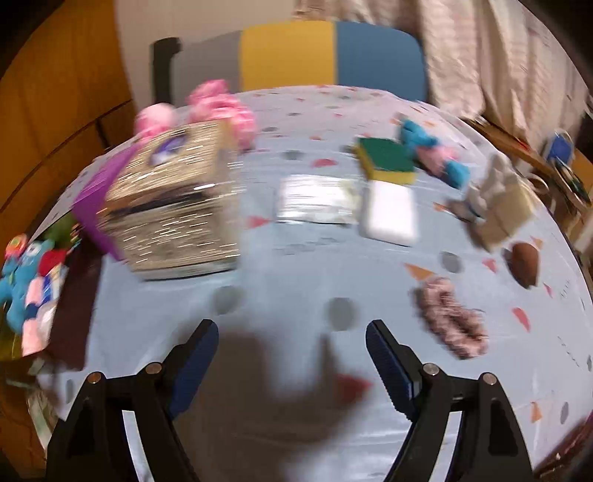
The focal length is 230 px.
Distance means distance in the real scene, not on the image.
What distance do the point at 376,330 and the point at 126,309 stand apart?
0.23m

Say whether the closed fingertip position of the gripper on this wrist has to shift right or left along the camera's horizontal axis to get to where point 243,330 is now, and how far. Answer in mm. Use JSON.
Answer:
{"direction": "left", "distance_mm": 40}

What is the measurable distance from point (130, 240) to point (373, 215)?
24.5 cm

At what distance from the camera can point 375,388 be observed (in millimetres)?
142

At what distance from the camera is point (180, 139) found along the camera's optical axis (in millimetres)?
193

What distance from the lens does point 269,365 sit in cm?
16.0

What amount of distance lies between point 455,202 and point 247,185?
31.4 centimetres

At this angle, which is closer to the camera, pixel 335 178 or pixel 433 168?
pixel 335 178

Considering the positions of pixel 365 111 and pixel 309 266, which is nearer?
pixel 309 266

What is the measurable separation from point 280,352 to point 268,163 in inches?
11.15

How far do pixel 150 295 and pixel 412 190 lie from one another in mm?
364

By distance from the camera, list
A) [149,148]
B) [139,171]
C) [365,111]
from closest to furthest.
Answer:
[139,171], [149,148], [365,111]

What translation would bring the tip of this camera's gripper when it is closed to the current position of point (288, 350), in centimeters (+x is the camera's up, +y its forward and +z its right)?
(-3.4, 3.8, -0.3)

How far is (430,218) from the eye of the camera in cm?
25.4

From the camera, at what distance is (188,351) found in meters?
0.08

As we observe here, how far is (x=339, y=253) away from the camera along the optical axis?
22.6 cm

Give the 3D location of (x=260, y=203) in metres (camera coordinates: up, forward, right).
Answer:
(0.070, 0.279, -0.038)

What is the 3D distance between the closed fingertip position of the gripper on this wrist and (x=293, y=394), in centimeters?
6.3

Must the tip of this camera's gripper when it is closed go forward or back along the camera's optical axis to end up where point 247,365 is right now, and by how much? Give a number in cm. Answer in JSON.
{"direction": "forward", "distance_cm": 3.1}

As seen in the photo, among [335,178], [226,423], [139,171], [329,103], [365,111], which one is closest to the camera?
[226,423]

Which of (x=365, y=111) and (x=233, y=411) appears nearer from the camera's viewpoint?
(x=233, y=411)

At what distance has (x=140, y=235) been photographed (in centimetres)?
16.0

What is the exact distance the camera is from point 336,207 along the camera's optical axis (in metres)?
0.24

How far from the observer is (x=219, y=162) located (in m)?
0.17

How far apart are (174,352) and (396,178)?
0.33 m

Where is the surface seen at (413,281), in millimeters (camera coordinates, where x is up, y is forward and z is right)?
(-22, 200, 120)

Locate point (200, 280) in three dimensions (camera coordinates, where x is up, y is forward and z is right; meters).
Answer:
(-0.021, 0.211, -0.089)
